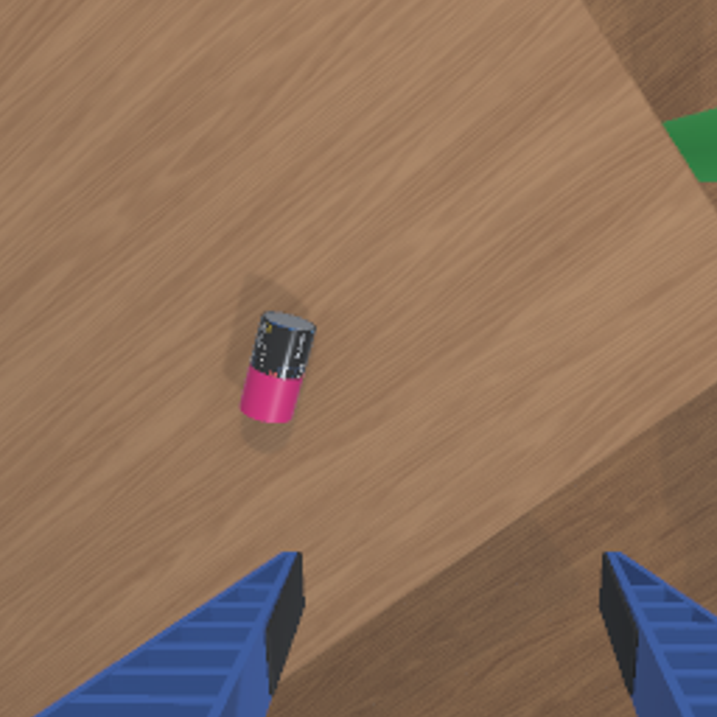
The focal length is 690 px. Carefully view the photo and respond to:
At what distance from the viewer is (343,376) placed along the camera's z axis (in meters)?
0.445

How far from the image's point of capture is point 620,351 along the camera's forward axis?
0.417 metres

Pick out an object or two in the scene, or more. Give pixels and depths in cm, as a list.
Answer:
- battery (275, 368): 41.4 cm

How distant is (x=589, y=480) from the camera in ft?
3.756

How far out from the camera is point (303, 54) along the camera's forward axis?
401 millimetres

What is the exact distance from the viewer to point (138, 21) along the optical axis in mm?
409
